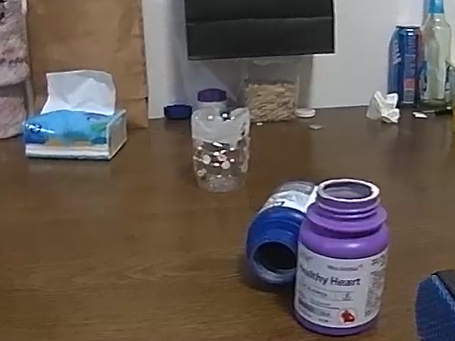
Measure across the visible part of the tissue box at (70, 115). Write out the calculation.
Real size ≈ 14.0 cm
Endpoints: (32, 115), (125, 115)
Apparent size = 125 − 32 = 93 px
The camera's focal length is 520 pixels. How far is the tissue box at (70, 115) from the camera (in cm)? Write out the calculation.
Depth = focal length × real size ÷ apparent size = 520 × 14.0 ÷ 93 = 78.3 cm
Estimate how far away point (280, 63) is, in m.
0.924
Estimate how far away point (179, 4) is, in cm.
93.5
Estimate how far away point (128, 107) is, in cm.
89.0
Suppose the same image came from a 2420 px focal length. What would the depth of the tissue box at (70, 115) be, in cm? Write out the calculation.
Depth = focal length × real size ÷ apparent size = 2420 × 14.0 ÷ 93 = 364.3 cm
